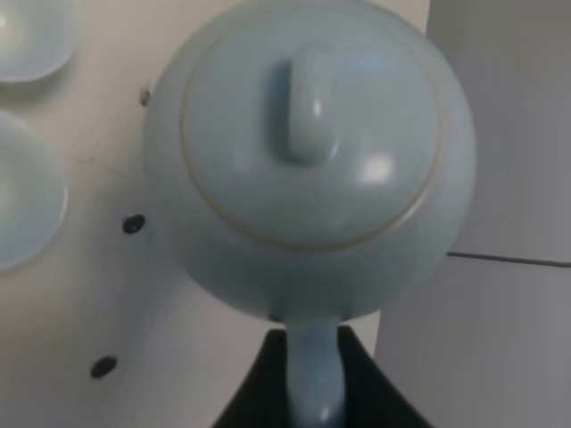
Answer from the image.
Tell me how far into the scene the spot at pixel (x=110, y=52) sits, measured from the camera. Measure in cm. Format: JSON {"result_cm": 25}
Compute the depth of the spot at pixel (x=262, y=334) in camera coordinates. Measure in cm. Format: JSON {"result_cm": 32}
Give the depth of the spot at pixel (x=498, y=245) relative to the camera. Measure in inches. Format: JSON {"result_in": 20}
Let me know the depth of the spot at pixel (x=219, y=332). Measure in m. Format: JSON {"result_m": 0.30}
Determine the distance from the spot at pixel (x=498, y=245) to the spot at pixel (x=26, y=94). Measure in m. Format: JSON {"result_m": 0.42}
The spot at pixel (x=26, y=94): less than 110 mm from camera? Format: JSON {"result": false}
